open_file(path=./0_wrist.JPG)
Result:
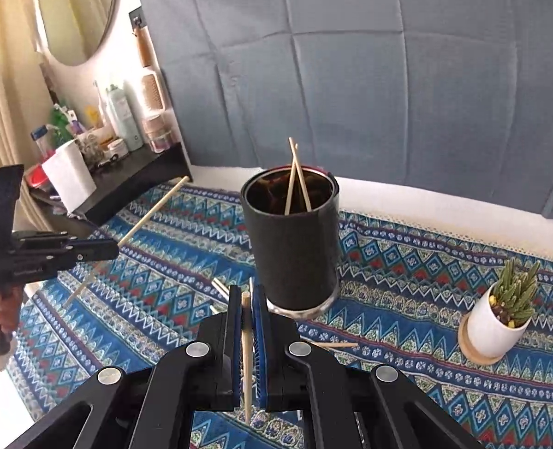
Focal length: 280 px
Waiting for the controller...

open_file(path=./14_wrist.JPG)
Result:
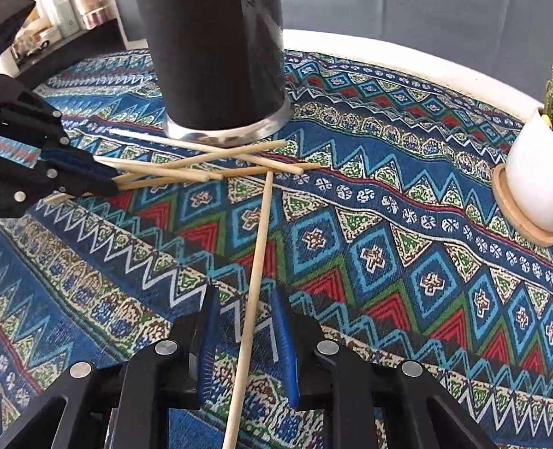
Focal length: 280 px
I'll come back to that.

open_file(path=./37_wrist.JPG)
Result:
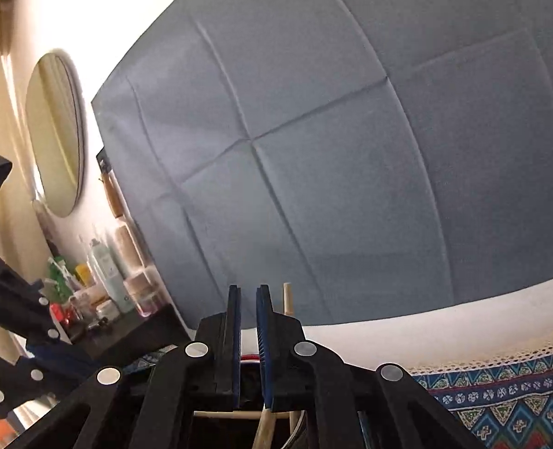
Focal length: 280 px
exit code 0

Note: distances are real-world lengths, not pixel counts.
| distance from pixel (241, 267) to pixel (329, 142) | 26cm. |
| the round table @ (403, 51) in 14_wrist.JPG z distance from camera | 37cm. |
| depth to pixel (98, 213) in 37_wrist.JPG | 67cm. |
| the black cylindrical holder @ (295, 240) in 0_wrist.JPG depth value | 28cm. |
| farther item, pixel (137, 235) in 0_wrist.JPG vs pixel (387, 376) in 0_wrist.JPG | Pixel (137, 235) in 0_wrist.JPG. |
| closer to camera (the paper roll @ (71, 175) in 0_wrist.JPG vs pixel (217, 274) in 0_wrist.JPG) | Pixel (217, 274) in 0_wrist.JPG. |
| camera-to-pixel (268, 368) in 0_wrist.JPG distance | 8cm. |
